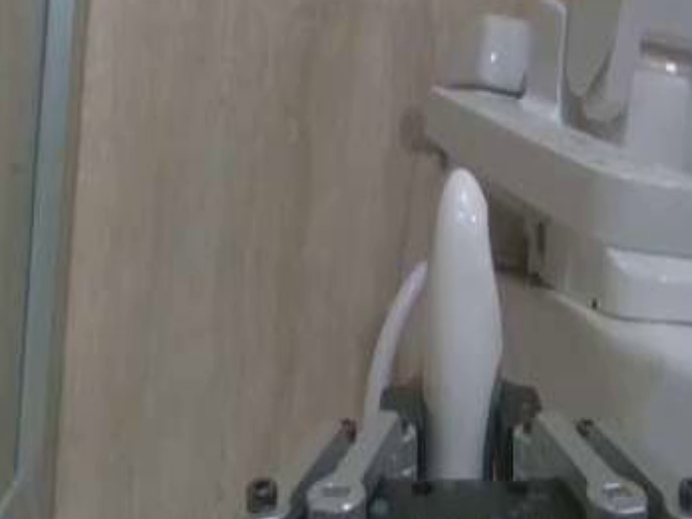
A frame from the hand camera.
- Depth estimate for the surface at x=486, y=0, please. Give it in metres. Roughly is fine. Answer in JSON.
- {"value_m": 0.77}
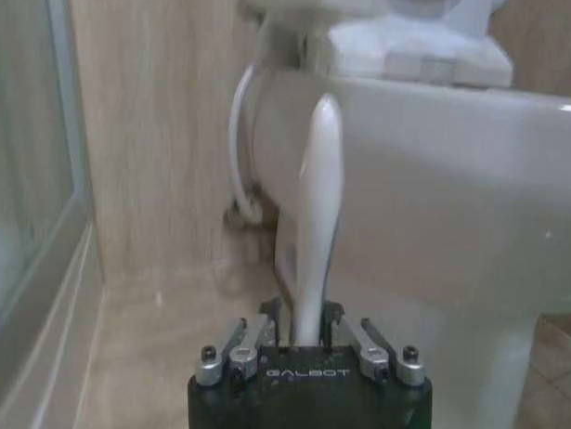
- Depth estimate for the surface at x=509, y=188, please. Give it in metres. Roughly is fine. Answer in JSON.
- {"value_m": 0.26}
